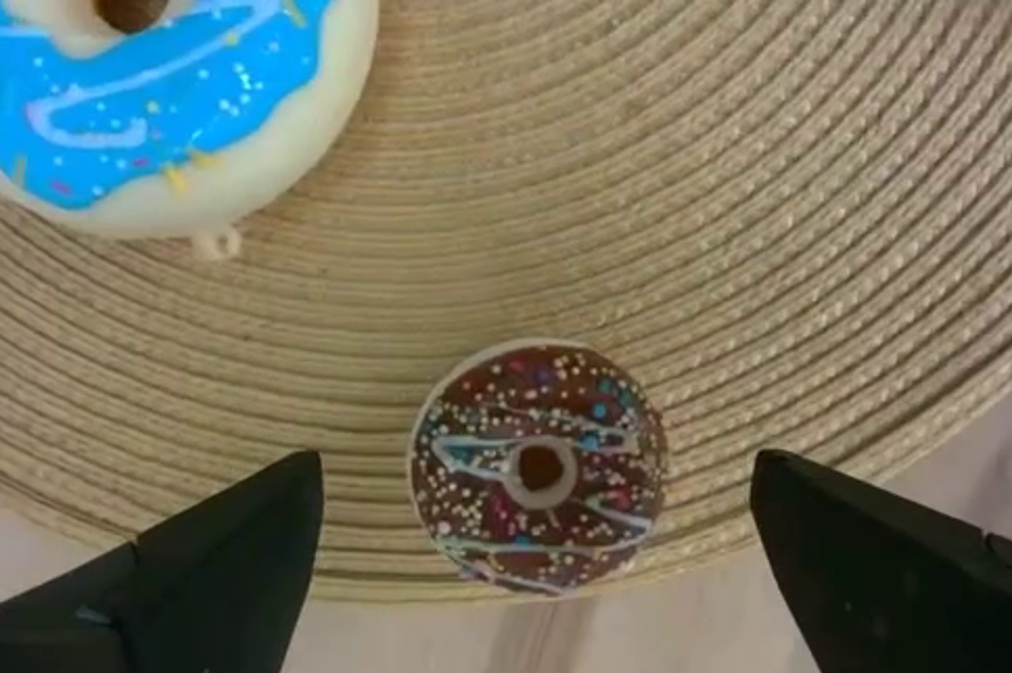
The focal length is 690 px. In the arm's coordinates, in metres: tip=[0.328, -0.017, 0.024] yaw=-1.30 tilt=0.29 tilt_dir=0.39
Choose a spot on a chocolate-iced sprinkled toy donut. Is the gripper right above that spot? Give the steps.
Chocolate-iced sprinkled toy donut: pixel (538, 446)
Going straight down, the gripper lands at: (553, 473)
Offset right in the picture ≈ -0.003 m
Offset up in the picture ≈ 0.005 m
Picture right, in the arm's axes = (cos(yaw), sin(yaw)) = (cos(-1.30), sin(-1.30)) = (0.267, -0.964)
Picture up, in the arm's axes = (-sin(yaw), cos(yaw)) = (0.964, 0.267)
Move = offset right × picture right + offset up × picture up = -0.003 × (0.267, -0.964) + 0.005 × (0.964, 0.267) = (0.004, 0.004) m
New position = tip + move = (0.328, -0.017) + (0.004, 0.004) = (0.332, -0.013) m
Distance to move = √(0.004² + 0.004²) = 0.006 m
Lined up (within 0.02 m)? 0.006 < 0.02, so yes
